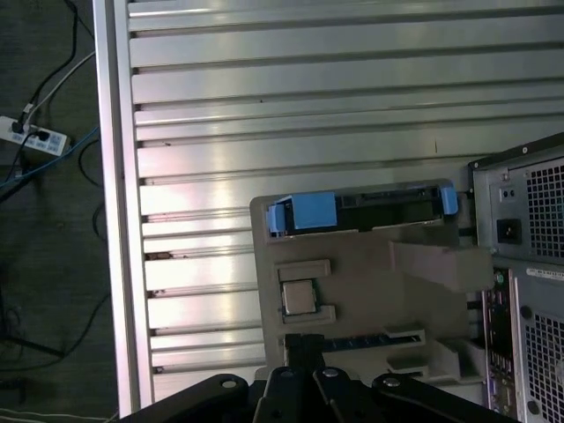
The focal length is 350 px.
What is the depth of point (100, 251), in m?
1.189
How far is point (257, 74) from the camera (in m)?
0.378
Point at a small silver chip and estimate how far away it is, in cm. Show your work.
Location: (298, 293)
Edge pixels: (297, 281), (301, 313)
Apparent span = sqrt((301 - 297)^2 + (313 - 281)^2) = 32 px
Physical span: about 3.1 cm
Depth = focal length * physical span / apparent span = 350 * 3.1 / 32 = 33.9 cm
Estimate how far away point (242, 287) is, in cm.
37.0
